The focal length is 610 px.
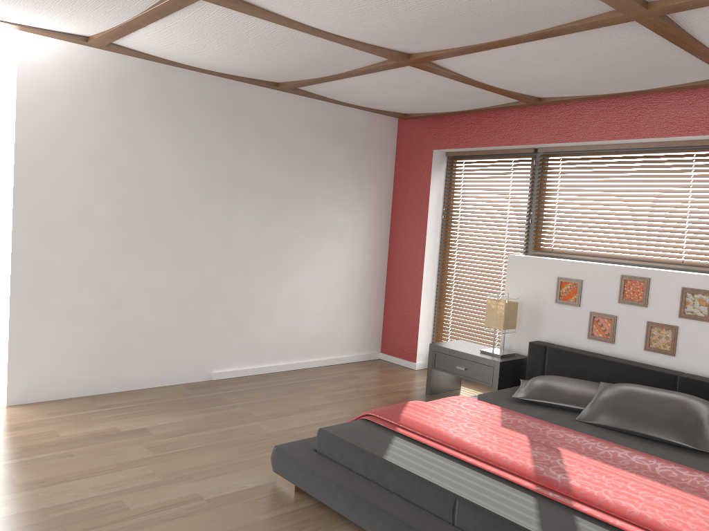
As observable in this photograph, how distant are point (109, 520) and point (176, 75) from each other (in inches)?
125

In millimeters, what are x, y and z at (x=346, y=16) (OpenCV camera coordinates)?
(-37, -1166, 2877)

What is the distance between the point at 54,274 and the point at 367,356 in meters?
3.05

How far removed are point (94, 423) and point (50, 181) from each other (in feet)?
5.32

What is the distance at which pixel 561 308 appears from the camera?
4.65 meters

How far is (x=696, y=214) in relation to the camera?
13.9 feet

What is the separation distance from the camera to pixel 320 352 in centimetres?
576

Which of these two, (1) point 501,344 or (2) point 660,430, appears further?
(1) point 501,344

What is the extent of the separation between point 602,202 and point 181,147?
3250 mm

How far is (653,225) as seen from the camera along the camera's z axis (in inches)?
174

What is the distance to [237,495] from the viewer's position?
3013 millimetres

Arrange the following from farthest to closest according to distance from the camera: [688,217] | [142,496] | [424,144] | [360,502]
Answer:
[424,144]
[688,217]
[142,496]
[360,502]

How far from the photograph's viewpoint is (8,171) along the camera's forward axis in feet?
13.3

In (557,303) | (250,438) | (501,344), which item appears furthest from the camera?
(501,344)

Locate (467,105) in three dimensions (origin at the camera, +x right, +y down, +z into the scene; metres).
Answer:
(0.88, -1.26, 4.81)

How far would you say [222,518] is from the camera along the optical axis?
2771 millimetres

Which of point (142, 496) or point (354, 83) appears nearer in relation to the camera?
point (142, 496)

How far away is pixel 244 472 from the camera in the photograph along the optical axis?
3284 millimetres

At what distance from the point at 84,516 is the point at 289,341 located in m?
2.90

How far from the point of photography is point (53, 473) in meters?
3.10

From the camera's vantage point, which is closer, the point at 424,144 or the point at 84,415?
the point at 84,415

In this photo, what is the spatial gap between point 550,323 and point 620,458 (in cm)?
186

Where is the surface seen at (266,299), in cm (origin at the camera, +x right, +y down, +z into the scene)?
(-76, 29, 530)
